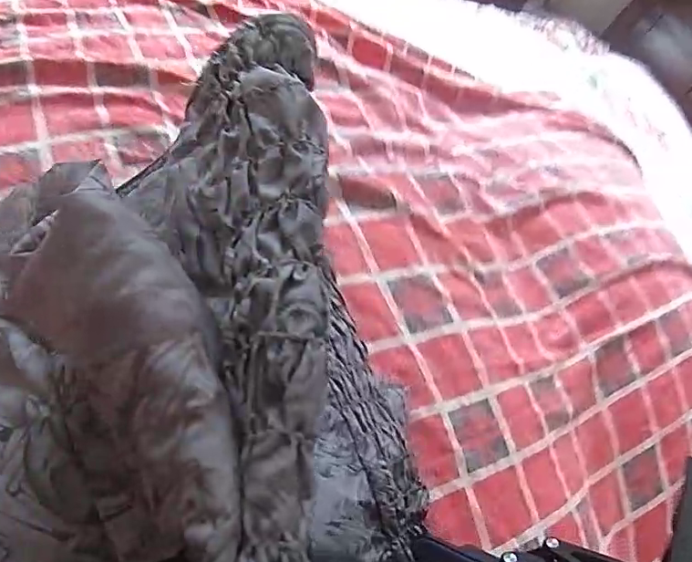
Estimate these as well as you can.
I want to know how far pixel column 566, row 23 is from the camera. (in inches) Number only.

83.0

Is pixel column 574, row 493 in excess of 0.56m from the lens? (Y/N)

N

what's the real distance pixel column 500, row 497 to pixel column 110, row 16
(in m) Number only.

0.520

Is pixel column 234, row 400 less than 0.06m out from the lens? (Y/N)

N

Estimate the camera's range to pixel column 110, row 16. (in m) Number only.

0.458

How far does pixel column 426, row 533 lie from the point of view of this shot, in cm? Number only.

25.8

